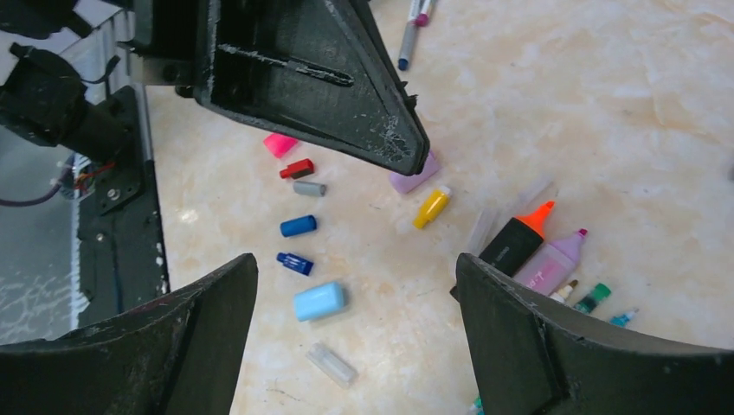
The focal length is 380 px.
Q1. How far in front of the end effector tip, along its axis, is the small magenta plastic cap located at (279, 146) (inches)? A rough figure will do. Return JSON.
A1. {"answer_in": 9}

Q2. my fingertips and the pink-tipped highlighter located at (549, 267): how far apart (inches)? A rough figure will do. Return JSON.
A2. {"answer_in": 7}

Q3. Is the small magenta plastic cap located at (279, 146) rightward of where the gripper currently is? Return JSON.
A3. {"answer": false}

